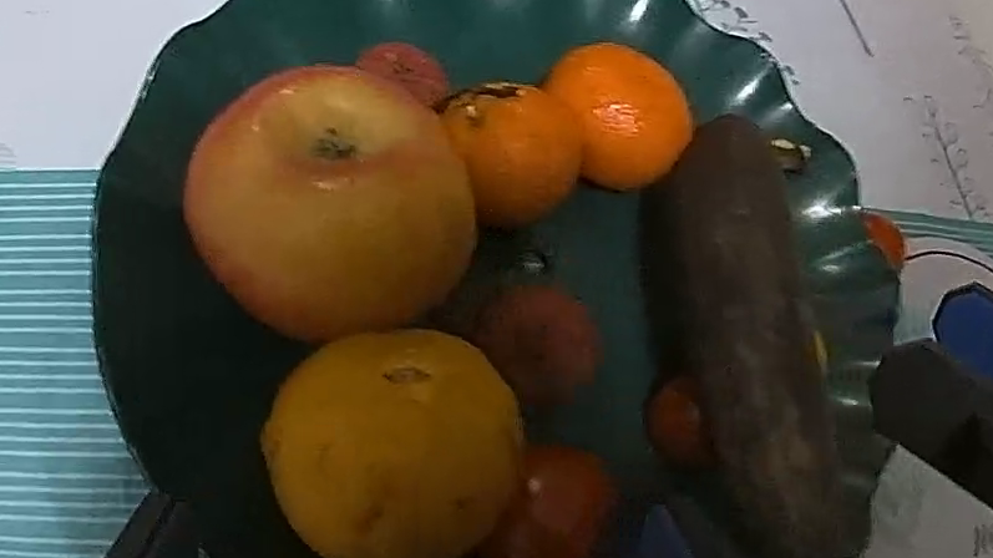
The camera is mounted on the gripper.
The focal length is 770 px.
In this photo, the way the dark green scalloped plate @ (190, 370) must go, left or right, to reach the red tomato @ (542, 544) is right.
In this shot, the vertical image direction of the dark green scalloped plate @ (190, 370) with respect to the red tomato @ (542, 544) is up.
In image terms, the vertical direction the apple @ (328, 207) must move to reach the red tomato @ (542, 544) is down.
